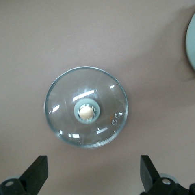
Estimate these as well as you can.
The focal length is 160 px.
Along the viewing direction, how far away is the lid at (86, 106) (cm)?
41.9cm.
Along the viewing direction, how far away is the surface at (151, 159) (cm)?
48.6cm.
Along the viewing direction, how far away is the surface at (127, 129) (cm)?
47.1cm.
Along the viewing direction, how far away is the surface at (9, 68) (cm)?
43.8cm.
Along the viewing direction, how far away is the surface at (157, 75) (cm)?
45.2cm.
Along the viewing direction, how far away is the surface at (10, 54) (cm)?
43.3cm.
